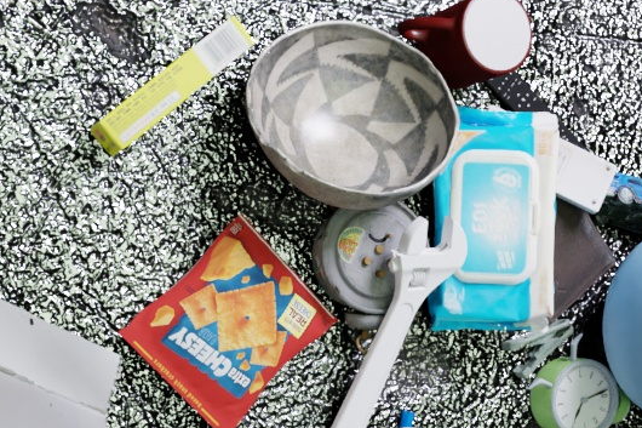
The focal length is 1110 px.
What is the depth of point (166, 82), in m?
0.894
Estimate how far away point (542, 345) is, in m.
1.075
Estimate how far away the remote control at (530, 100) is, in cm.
107.6
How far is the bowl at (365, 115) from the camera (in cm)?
94.5
